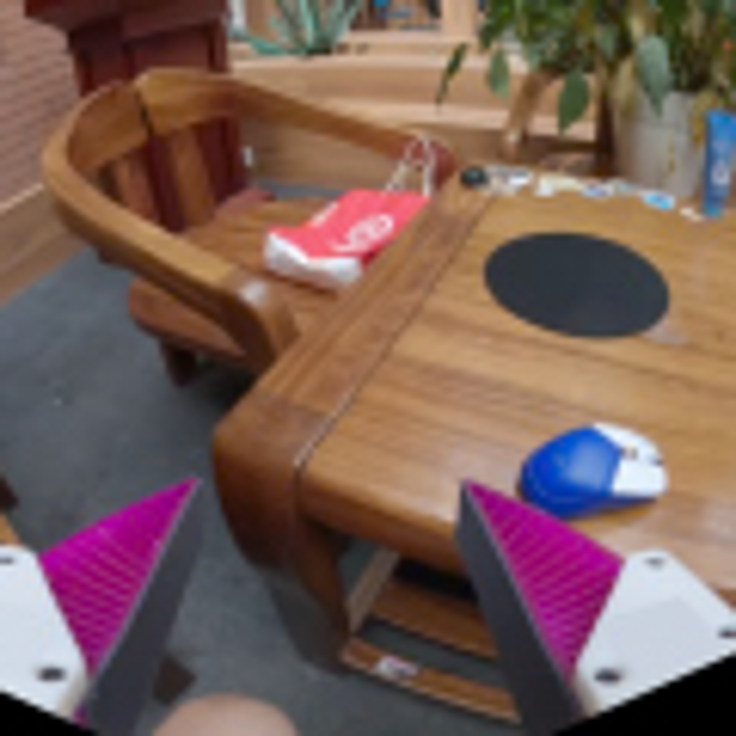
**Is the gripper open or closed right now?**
It's open

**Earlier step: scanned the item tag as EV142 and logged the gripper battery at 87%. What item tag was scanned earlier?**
EV142

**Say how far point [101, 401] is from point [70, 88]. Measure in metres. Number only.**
1.31

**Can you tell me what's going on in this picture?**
An open gripper with magenta pads is facing a wooden table with a computer mouse and a round black mat on it, next to a wooden chair holding a bag, with plants behind.

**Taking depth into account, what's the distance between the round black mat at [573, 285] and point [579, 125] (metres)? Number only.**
1.41

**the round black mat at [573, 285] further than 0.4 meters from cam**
Yep.

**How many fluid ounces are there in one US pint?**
16 fluid ounces

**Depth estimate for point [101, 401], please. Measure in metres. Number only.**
1.26

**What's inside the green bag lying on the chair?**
The bag on the chair is red and white, not green, and its contents can't be seen.

